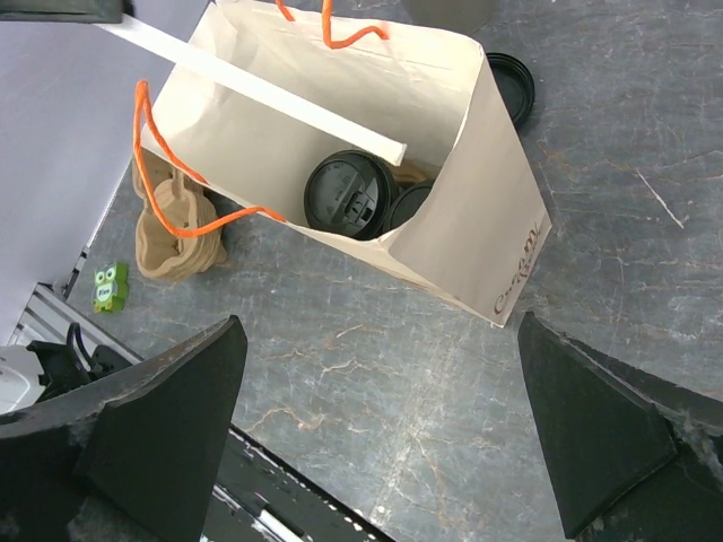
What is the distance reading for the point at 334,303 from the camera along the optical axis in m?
0.555

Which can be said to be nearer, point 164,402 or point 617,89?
point 164,402

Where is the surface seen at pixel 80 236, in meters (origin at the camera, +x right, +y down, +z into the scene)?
(-0.479, -0.059, 0.857)

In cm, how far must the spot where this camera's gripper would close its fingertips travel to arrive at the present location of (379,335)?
37.5

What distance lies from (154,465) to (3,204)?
0.836 m

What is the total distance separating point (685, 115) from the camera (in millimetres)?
429

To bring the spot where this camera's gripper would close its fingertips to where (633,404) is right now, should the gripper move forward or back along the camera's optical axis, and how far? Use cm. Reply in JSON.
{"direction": "back", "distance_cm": 7.0}

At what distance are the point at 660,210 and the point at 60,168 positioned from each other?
2.765 feet

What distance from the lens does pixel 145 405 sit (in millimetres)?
90

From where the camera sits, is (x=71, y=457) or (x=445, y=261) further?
(x=445, y=261)

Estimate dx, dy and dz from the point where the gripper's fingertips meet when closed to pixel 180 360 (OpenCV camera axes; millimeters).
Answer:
(-45, 2, -42)

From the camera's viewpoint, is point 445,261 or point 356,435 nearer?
point 445,261

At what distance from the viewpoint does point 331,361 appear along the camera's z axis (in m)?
0.539

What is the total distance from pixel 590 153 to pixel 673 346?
0.637ft

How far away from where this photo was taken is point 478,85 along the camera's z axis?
0.774 feet

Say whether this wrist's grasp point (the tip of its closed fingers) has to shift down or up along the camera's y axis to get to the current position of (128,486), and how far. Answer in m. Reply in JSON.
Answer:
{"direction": "down", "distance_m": 0.019}

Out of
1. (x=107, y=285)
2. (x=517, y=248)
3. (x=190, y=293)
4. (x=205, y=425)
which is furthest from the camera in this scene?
(x=107, y=285)

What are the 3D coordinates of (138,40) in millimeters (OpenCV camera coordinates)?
(-113, -118, 254)

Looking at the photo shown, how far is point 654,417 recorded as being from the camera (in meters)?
0.073

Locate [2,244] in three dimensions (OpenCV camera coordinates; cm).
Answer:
(-54.9, -4.0, 77.3)

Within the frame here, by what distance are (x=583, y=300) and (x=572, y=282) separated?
2.0 cm

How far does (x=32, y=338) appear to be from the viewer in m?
0.800

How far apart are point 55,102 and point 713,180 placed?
33.99 inches

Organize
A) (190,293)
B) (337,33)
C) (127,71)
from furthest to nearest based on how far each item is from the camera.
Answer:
(127,71), (190,293), (337,33)

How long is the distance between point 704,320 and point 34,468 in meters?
0.457

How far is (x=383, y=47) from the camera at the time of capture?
0.940 feet

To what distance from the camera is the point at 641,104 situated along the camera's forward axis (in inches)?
17.69
